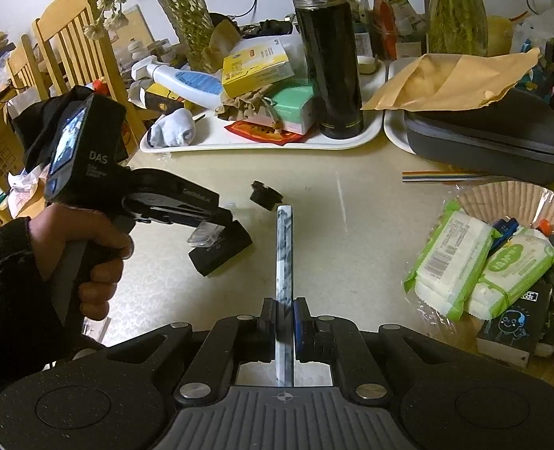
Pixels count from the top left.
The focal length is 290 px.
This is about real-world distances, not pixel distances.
Point [534, 186] and point [192, 197] are 13.6 in apart.
Along the camera's viewing axis, point [189, 93] is 19.4 in out.
In camera coordinates, point [145, 57] has a depth of 38.7 in.
The 3D distance between point [213, 88] and point [224, 58] comes to 2.3 in.
From the look of it, point [224, 58] is 18.3 in from the camera.
Of point [137, 42] and point [192, 197], the one sitting further away is point [137, 42].
Of point [213, 88] and point [534, 186], the one farther from the camera is point [213, 88].
